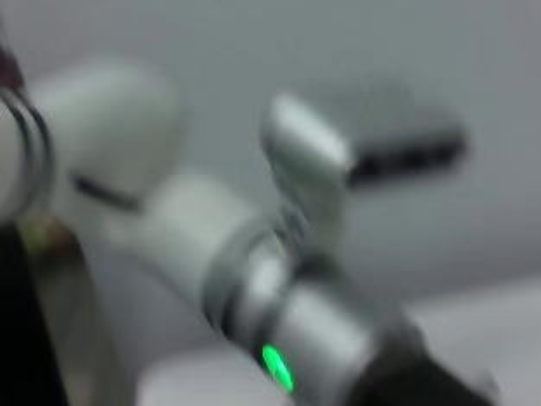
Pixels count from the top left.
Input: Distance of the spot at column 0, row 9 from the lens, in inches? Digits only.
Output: 26.8
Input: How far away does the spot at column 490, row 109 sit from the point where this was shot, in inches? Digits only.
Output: 28.2
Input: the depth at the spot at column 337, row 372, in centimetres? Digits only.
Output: 44.2
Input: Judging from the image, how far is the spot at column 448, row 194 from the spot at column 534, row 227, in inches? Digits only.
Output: 2.7
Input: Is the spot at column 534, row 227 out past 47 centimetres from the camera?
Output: yes
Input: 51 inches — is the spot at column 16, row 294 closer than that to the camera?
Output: yes
